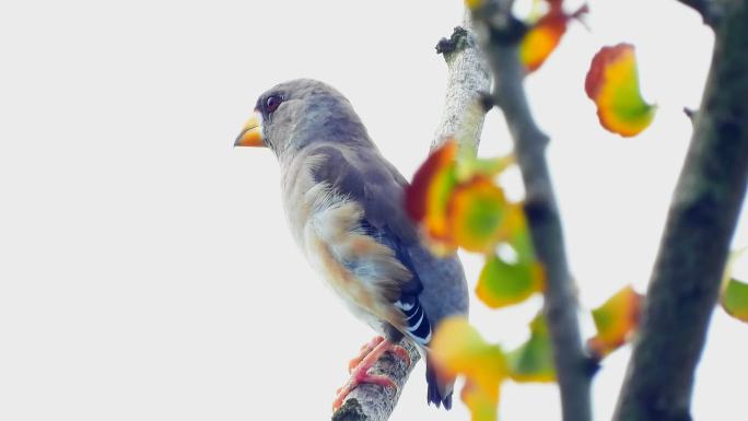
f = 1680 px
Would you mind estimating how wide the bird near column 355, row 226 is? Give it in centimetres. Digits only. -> 5.6
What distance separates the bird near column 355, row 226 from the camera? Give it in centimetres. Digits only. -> 74.9
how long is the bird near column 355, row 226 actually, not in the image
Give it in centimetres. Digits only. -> 16.3
